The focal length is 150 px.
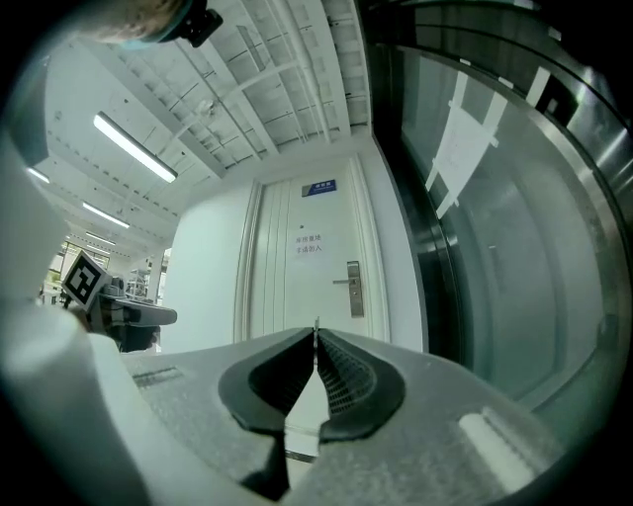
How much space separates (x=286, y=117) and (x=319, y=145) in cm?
48.6

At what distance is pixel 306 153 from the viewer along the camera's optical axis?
1.372m

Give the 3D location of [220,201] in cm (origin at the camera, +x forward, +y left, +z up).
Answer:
(153.1, 115.7, 60.4)

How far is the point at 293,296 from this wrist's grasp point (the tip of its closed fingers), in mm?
907

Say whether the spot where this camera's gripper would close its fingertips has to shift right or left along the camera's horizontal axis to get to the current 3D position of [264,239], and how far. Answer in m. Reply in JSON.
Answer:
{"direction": "left", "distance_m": 0.431}

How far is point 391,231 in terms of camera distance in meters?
0.879

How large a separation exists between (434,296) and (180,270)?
2327 millimetres

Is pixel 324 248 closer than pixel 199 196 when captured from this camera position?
Yes

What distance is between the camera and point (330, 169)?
4.037 ft

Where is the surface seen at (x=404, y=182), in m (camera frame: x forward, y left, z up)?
(0.874, -0.583, 0.473)

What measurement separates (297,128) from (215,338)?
7.242ft

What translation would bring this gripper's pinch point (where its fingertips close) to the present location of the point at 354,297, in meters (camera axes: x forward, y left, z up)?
(0.740, -0.224, -0.219)

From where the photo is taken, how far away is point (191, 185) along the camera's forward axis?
6.400 feet

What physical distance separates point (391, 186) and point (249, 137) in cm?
161.9

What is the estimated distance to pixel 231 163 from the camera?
173.8 centimetres

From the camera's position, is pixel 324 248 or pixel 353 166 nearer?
pixel 324 248

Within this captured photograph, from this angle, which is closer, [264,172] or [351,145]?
[351,145]

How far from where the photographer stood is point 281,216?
1211mm

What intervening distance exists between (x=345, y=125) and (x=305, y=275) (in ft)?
5.071

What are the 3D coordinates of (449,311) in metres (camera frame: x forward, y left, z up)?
(0.571, -0.657, -0.299)

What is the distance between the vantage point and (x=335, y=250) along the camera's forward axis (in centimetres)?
98.2

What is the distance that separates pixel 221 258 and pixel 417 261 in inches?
58.97

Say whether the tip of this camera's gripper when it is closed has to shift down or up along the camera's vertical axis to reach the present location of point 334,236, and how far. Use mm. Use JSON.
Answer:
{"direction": "up", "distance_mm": 159}

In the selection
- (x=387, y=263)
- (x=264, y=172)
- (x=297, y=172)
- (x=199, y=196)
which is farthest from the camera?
(x=199, y=196)

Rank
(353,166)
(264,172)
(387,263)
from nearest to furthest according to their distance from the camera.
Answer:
1. (387,263)
2. (353,166)
3. (264,172)

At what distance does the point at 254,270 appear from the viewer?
44.06 inches

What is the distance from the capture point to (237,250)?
1176 millimetres
